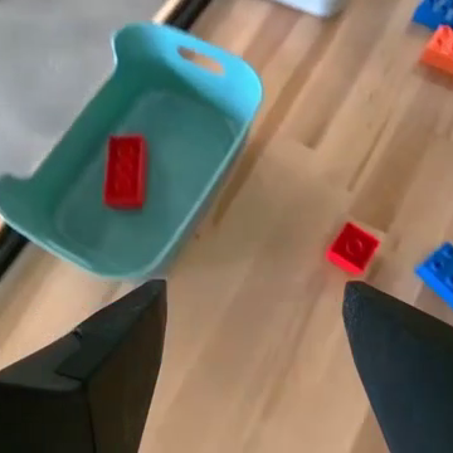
[INFO] sideways and up-down end effector shift to the teal bin at <185, 105>: Left by 5.0 centimetres, then up by 3.5 centimetres.
[INFO] finger-to-red block at <126, 164> gap: 28.6 centimetres.
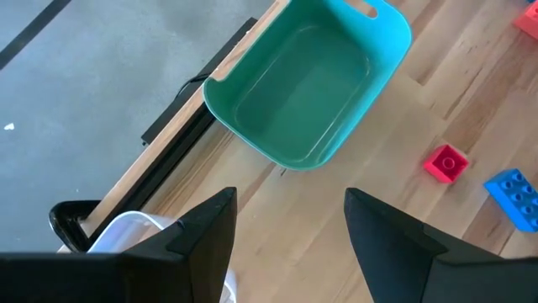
[INFO] finger-to-red block at <445, 164> gap: 28.2 centimetres.
